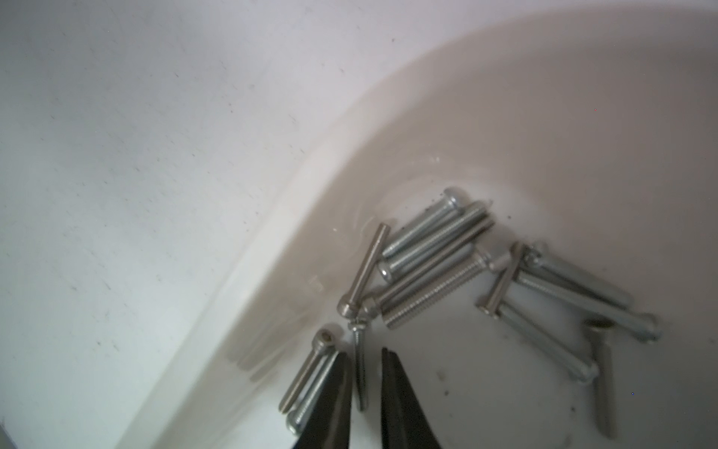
**Question:** Give the depth of the spot at pixel (111, 139) relative to the camera.
1) 20 cm
2) 8 cm
3) 12 cm
4) 5 cm
**Answer:** 3) 12 cm

**Question:** Give the depth of the spot at pixel (335, 359) relative to the camera.
1) 5 cm
2) 18 cm
3) 10 cm
4) 33 cm
**Answer:** 3) 10 cm

**Question:** Give the depth of the spot at pixel (479, 186) relative to the camera.
1) 9 cm
2) 33 cm
3) 62 cm
4) 18 cm
**Answer:** 1) 9 cm

**Question:** Give the depth of the spot at pixel (194, 173) relative to the camera.
1) 12 cm
2) 7 cm
3) 19 cm
4) 4 cm
**Answer:** 1) 12 cm

**Question:** Give the depth of the spot at pixel (147, 314) relative to the camera.
1) 12 cm
2) 8 cm
3) 4 cm
4) 6 cm
**Answer:** 1) 12 cm

**Question:** Give the depth of the spot at pixel (307, 330) relative to the camera.
1) 22 cm
2) 5 cm
3) 10 cm
**Answer:** 3) 10 cm

**Question:** If I'm looking through this camera, how far away is the spot at pixel (458, 341)?
1) 4 cm
2) 9 cm
**Answer:** 2) 9 cm

